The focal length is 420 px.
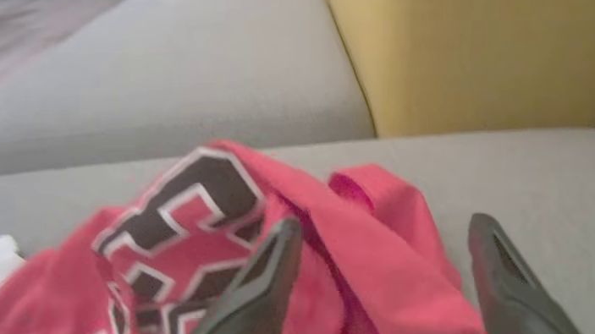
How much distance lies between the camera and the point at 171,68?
664mm

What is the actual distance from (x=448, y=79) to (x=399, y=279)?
1.310 feet

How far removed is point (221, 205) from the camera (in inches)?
6.92

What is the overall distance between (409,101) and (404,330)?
42.7 centimetres

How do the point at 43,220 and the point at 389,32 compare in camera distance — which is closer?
the point at 43,220

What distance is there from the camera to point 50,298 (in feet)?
0.75

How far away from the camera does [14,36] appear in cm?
249.7

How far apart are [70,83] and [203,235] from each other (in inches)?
22.32

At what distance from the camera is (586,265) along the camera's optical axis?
0.23m

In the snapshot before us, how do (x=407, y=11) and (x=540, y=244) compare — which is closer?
(x=540, y=244)

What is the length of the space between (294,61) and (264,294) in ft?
2.07

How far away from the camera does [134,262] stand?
177 millimetres

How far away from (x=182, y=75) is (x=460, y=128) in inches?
15.68

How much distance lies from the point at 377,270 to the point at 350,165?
232 mm

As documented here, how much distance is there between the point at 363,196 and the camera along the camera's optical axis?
228mm

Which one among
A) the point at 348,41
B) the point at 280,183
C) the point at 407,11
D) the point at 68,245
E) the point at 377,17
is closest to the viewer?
the point at 280,183

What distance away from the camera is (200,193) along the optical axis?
177 millimetres

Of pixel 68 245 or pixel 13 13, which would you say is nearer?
pixel 68 245

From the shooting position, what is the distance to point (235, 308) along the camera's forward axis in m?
0.08

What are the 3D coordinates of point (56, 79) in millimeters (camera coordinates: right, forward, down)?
(-338, 671, -122)

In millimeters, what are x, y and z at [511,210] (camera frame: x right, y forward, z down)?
(157, 283, 31)

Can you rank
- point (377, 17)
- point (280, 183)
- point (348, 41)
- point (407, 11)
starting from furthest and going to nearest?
point (348, 41)
point (377, 17)
point (407, 11)
point (280, 183)

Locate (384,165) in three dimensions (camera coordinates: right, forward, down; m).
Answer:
(0.076, 0.361, -0.002)
